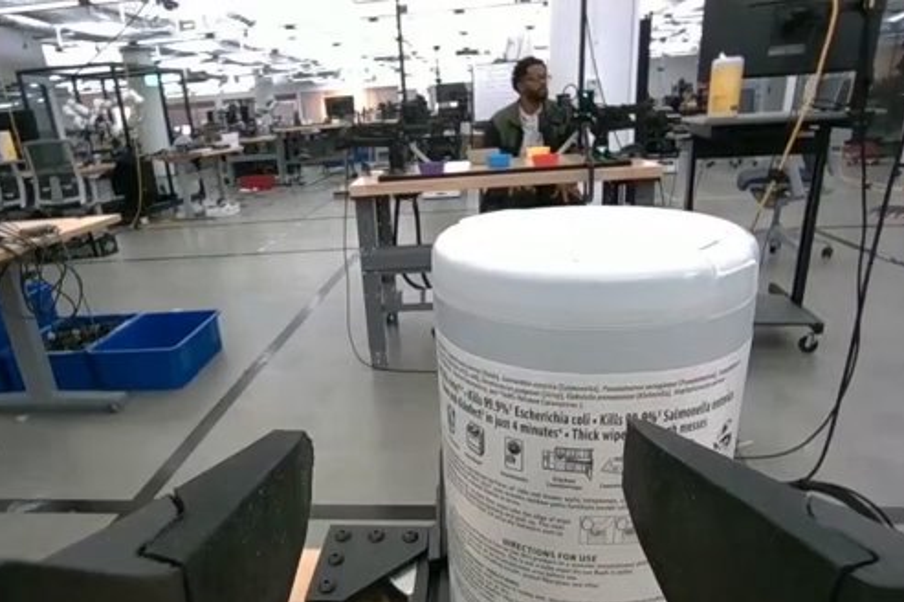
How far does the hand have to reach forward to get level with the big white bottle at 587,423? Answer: 5.7cm
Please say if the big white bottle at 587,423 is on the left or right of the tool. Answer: right
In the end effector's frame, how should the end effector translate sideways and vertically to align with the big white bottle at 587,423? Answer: right 4.2cm, down 2.7cm
